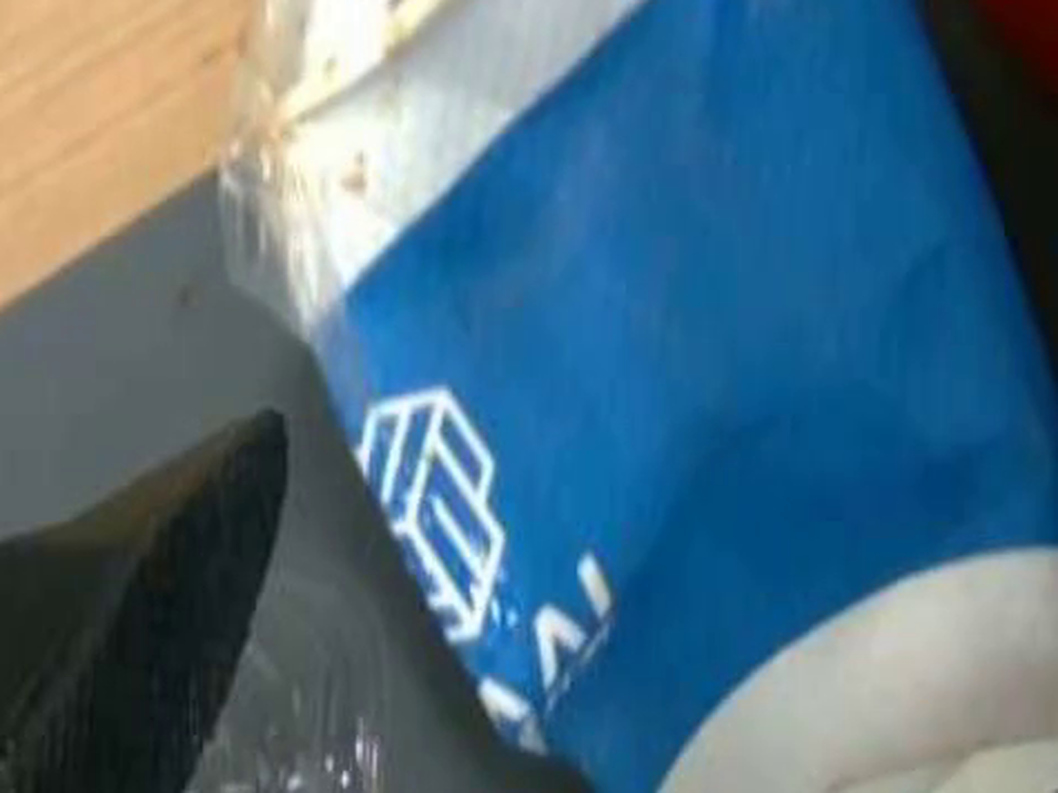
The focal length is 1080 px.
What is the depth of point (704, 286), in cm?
13.8
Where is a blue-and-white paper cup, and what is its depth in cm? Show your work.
Position in the image: (700, 333)
Opposite edges: (359, 465), (1000, 229)
Apparent size = sqrt((1000 - 359)^2 + (465 - 229)^2) = 683 px
Actual size ≈ 8.8 cm
Distance from the camera = focal length * actual size / apparent size = 1080 * 8.8 / 683 = 13.9 cm
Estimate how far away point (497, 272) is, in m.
0.146
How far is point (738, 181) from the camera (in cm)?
14.0
